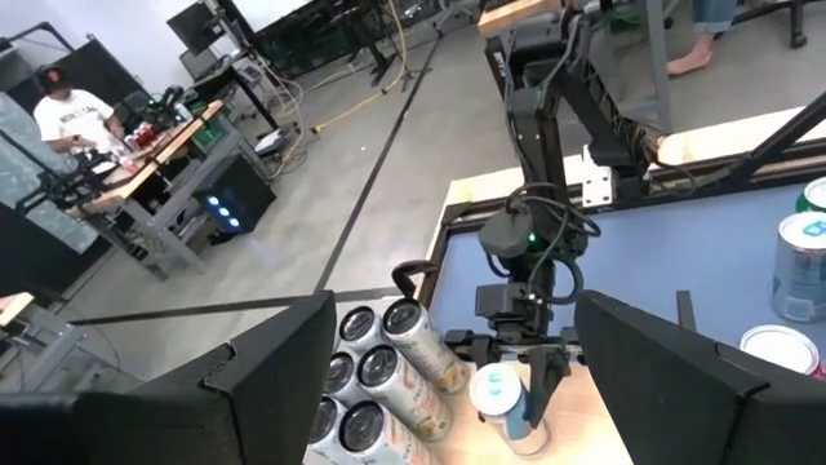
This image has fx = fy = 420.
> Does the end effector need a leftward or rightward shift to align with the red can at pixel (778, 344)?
right
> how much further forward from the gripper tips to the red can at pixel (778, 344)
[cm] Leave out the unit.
22.7
